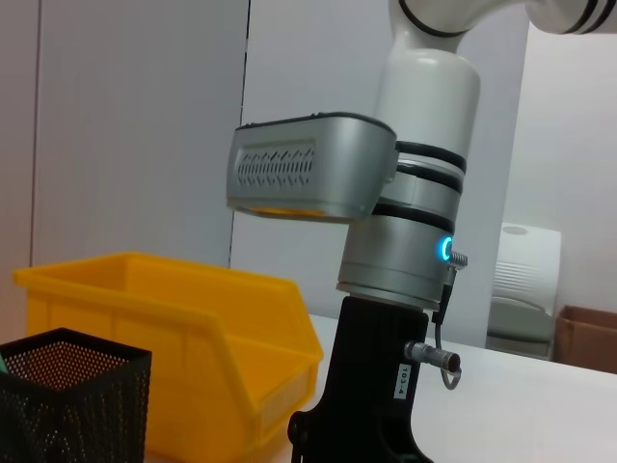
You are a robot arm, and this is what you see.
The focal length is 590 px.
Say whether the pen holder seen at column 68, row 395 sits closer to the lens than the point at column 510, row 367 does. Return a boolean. True
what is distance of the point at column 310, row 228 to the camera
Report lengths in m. 0.892
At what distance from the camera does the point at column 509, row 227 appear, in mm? 2830
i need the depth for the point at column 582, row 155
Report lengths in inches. 110.2
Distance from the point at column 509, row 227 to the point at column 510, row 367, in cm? 224.7
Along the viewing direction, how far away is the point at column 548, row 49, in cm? 279.4
